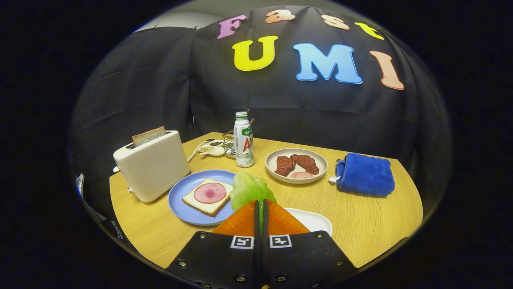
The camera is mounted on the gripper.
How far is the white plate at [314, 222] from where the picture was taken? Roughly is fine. Looks like 204 mm.
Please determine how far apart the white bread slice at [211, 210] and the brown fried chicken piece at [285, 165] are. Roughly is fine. The distance is about 275 mm.
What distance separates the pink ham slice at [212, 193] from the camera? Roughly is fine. Depth: 273 mm.
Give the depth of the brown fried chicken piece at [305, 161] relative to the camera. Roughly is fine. I'd say 434 mm.
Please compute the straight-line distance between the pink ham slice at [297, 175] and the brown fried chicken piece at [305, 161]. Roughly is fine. About 81 mm, straight-line.
